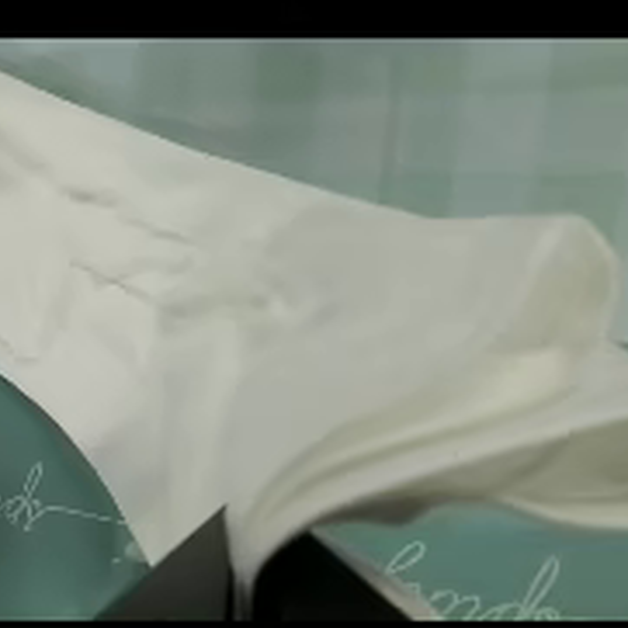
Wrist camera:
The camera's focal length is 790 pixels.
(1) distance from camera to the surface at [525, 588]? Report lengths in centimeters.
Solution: 38.9 cm
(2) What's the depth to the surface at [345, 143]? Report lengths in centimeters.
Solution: 43.7 cm
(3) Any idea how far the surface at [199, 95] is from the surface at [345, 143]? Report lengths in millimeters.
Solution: 97 mm
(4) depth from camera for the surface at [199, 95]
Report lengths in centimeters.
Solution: 47.1 cm
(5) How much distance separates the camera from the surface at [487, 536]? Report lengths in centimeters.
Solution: 39.9 cm
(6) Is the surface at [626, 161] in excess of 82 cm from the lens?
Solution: nope
